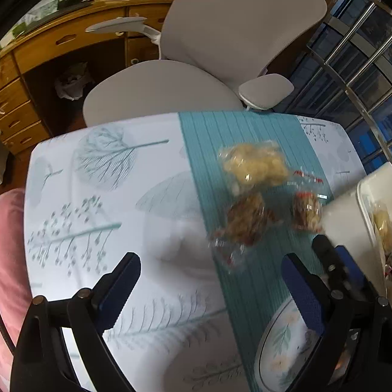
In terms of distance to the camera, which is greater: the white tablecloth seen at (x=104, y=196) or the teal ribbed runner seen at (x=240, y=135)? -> The teal ribbed runner lies farther out.
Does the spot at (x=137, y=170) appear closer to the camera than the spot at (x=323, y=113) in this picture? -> yes
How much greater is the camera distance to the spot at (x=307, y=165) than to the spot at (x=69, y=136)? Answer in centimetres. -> It's 5.4 centimetres deeper.
